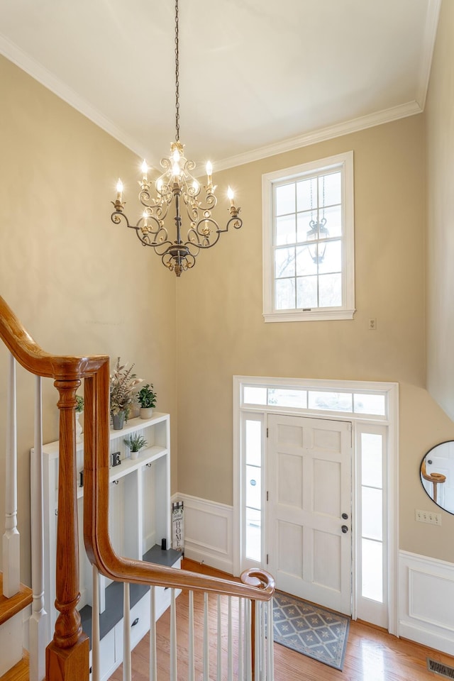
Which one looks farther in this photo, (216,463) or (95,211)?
(216,463)

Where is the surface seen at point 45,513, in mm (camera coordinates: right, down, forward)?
(-1200, 1144, 2189)

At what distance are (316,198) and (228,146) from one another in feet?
3.53

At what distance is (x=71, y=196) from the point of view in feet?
9.02

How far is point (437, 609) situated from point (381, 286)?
112 inches

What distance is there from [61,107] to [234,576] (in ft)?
15.8

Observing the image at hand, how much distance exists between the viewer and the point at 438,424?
2848 millimetres

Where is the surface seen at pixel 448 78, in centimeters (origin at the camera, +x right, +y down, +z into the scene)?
(114, -134, 170)

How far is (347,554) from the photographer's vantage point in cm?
318

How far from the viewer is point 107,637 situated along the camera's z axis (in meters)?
2.46

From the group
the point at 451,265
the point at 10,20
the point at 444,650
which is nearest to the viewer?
the point at 451,265

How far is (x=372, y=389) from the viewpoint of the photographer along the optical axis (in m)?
3.06

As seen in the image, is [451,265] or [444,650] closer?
[451,265]

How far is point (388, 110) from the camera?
2955 millimetres

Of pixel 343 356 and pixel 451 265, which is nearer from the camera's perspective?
pixel 451 265

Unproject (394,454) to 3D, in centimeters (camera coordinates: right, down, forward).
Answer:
(152, 103, 300)

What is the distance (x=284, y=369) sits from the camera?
3471 mm

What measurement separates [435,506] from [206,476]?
7.57 feet

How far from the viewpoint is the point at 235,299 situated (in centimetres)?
374

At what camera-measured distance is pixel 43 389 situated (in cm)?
250

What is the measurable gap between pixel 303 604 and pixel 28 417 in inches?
125

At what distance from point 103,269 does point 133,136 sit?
1393 millimetres

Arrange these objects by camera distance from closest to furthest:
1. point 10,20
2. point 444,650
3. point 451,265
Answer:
point 451,265 → point 10,20 → point 444,650
